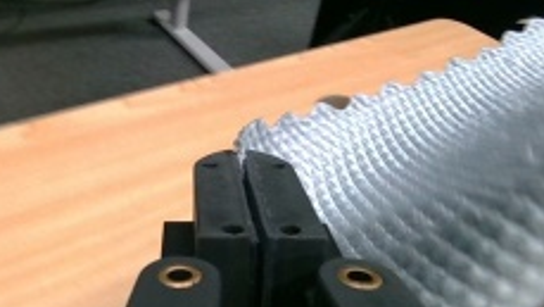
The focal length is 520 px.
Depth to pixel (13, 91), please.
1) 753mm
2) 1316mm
2) 1316mm
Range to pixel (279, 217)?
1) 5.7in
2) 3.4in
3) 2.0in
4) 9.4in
2) 3.4in
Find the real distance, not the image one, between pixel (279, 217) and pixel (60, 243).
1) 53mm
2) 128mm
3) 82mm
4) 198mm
4) 198mm
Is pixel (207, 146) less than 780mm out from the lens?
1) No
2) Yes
2) Yes
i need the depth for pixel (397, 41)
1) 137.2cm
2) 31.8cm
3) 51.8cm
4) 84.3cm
3) 51.8cm
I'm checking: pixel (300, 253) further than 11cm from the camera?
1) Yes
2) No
2) No
